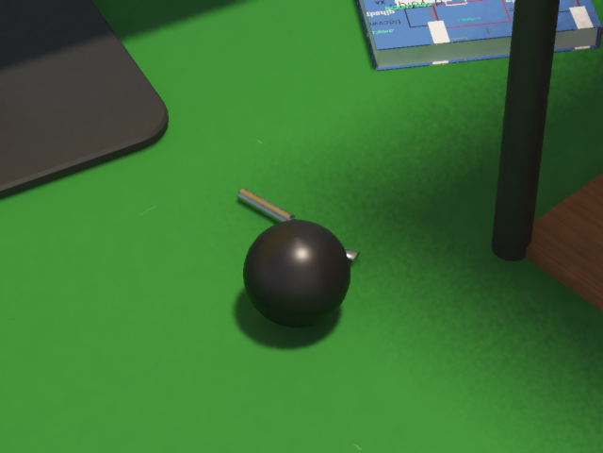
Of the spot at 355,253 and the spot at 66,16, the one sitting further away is the spot at 66,16.
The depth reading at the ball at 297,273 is eighty-eight centimetres.
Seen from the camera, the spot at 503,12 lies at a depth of one hundred eight centimetres.
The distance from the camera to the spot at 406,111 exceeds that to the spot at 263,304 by fifteen centimetres.
